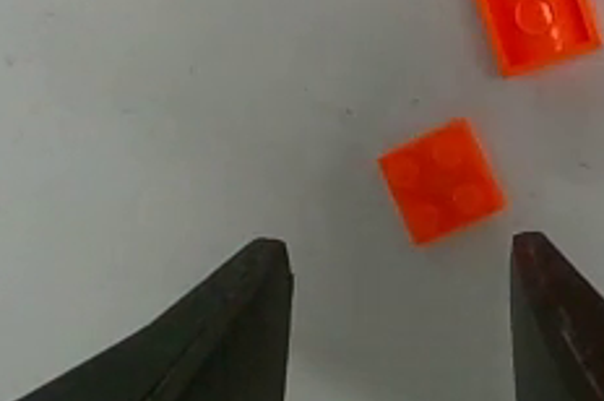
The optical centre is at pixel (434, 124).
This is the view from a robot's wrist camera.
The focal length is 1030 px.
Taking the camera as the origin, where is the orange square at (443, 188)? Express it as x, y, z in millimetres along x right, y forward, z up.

1, 166, -10

